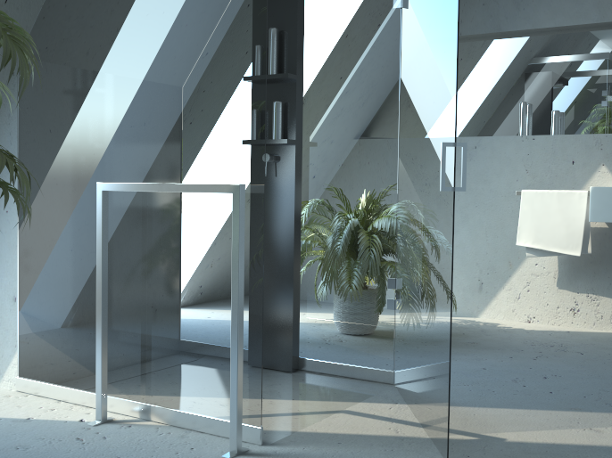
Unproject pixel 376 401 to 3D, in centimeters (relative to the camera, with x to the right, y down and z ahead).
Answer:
(29, 69, 319)

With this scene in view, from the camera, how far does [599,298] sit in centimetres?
494

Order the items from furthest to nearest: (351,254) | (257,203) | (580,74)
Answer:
(580,74) > (351,254) > (257,203)

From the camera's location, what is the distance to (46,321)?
315 cm

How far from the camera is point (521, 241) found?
16.3 ft

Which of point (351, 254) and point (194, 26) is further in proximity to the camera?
point (351, 254)

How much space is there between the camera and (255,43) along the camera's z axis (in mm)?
2575

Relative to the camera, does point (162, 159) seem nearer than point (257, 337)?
No

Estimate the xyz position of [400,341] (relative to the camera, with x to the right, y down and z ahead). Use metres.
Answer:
(0.40, 0.47, 3.32)

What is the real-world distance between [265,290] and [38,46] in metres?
1.47

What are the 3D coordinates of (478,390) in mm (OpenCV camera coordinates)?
(738, 692, 3383)

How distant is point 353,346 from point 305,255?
1.56ft

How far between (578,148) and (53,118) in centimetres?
329

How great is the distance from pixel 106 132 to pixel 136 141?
154mm

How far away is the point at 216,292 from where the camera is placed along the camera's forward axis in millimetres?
2695

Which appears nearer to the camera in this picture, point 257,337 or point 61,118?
point 257,337

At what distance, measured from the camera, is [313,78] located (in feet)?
11.9

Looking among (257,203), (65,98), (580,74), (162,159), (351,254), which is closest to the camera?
(257,203)

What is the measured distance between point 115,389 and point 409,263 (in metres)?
1.23

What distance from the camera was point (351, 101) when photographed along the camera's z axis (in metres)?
3.53

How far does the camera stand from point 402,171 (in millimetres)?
3313

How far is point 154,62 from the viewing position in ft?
9.21

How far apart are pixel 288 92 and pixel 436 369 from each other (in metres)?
1.57
